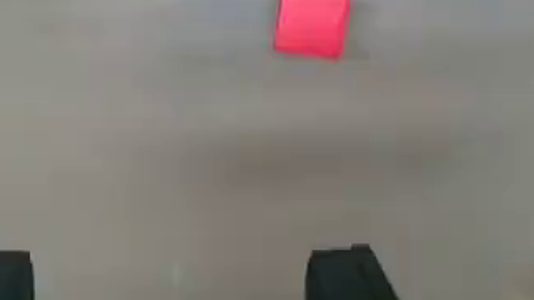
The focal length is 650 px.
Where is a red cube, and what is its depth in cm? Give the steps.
Pixel: (315, 12)
Edges: (279, 16), (346, 26)
Span in pixels = sqrt((346 - 279)^2 + (26 - 16)^2) = 68 px
Physical span ≈ 5.0 cm
Depth = focal length * physical span / span in pixels = 650 * 5.0 / 68 = 47.8 cm
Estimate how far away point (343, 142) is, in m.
0.583
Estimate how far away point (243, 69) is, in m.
0.584
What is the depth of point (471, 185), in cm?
57.4
